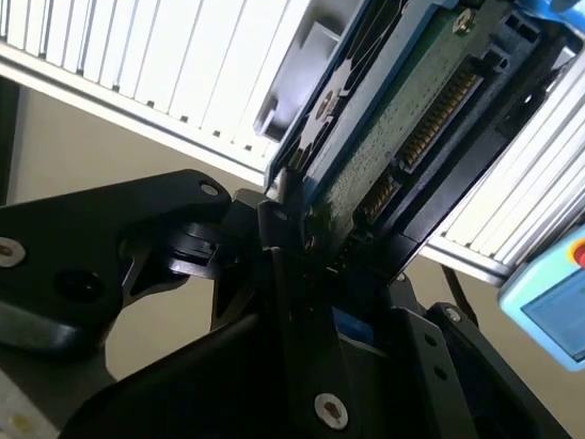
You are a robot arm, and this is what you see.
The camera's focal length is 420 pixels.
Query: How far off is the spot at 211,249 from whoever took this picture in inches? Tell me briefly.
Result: Around 4.3 in.
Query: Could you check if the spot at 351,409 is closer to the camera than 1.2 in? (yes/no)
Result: no
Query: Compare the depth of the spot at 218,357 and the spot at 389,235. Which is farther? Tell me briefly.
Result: The spot at 389,235 is the more distant one.
